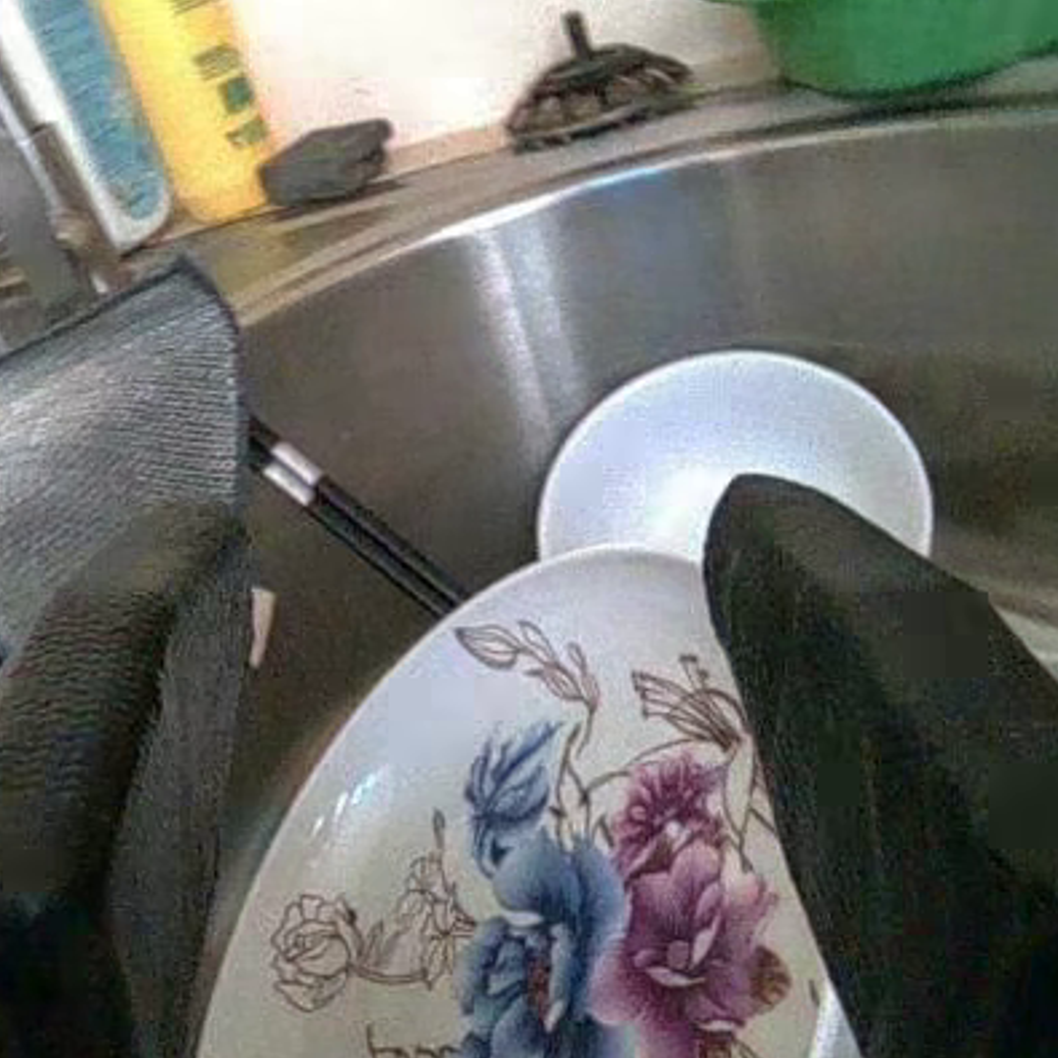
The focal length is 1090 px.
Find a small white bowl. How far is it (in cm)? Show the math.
Location: (641, 475)
Edge pixels: (555, 462), (914, 449)
Apparent size = √((914 − 555)² + (462 − 449)²) = 359 px
Physical size ≈ 12.0 cm
Distance from the camera = focal length × physical size / apparent size = 1090 × 12.0 / 359 = 36.4 cm
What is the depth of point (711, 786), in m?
0.265
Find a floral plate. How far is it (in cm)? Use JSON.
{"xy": [523, 898], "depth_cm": 28.0}
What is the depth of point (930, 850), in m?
0.062
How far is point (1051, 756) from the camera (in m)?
0.061
